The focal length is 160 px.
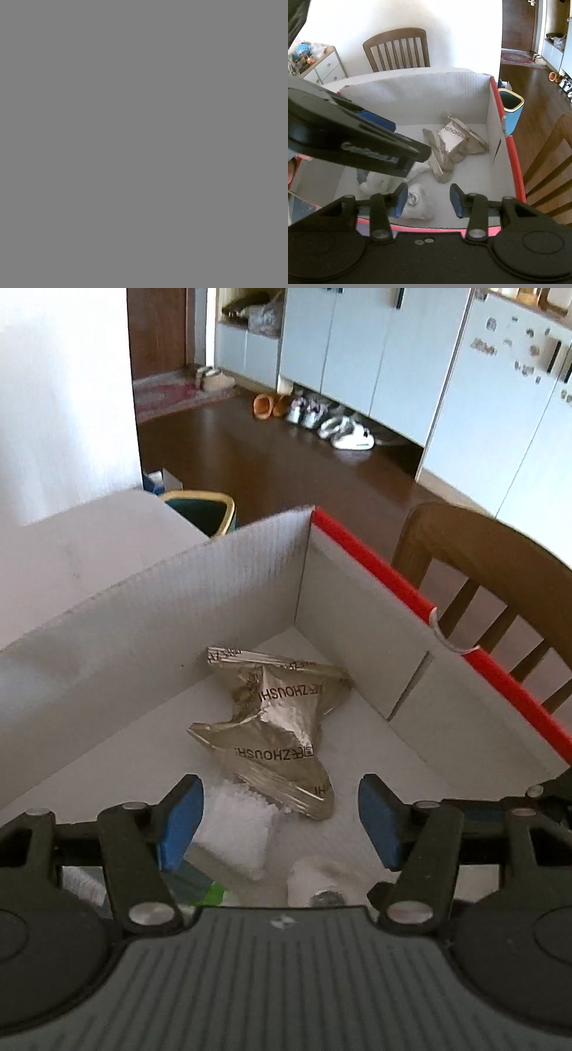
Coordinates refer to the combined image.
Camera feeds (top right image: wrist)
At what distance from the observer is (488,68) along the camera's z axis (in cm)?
113.6

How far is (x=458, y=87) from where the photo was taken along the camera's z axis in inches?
9.85

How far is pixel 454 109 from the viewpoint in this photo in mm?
288

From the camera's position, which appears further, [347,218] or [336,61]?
[336,61]

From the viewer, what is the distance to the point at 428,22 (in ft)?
2.928

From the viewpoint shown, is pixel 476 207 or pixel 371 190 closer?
pixel 476 207

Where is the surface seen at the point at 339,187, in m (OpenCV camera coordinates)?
(-0.168, 0.083, 0.261)

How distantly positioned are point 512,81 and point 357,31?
68.25 inches

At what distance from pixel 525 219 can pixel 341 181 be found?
29.9 centimetres

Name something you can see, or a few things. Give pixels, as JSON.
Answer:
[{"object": "table", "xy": [403, 73]}]

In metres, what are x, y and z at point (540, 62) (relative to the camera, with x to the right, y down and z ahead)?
(1.757, -1.294, 1.912)

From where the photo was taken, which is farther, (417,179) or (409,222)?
(417,179)

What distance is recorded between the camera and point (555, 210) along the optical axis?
1.032 ft

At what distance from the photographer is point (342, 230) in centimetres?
5.2

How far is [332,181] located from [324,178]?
24mm

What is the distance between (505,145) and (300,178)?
10.81 inches

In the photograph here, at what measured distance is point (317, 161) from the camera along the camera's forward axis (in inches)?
8.52

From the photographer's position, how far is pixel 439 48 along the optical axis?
1.058m
